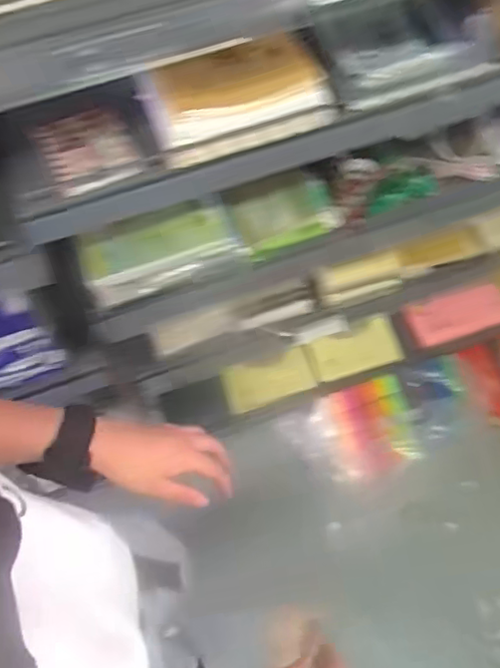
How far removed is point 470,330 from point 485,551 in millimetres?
491

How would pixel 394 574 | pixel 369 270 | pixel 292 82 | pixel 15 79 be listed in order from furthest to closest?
pixel 394 574 > pixel 369 270 > pixel 292 82 > pixel 15 79

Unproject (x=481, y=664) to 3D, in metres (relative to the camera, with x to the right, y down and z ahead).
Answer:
(0.473, 0.673, 1.224)

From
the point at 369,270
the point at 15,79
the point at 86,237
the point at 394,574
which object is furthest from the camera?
the point at 394,574

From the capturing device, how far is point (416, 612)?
1.265 metres

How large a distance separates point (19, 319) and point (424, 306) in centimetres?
88.5

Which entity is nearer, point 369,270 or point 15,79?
point 15,79

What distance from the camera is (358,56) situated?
671 mm

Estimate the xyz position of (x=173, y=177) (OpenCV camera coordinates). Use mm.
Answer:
(-85, -175, 672)

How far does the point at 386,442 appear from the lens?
50.29 inches

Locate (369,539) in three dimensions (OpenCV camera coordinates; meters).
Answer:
(0.266, 0.459, 1.342)

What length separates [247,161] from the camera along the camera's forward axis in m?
0.691

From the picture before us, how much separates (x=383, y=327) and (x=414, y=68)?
749 mm

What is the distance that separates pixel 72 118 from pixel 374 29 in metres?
0.374

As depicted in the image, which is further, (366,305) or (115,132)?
(366,305)

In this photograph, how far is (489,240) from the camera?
112.1cm

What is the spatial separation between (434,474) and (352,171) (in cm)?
85.7

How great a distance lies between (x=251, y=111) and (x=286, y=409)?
0.819m

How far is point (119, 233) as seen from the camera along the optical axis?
32.92 inches

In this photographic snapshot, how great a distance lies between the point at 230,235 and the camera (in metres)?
0.845

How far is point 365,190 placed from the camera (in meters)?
0.885

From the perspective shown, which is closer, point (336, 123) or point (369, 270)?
point (336, 123)

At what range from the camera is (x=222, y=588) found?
3.827 feet
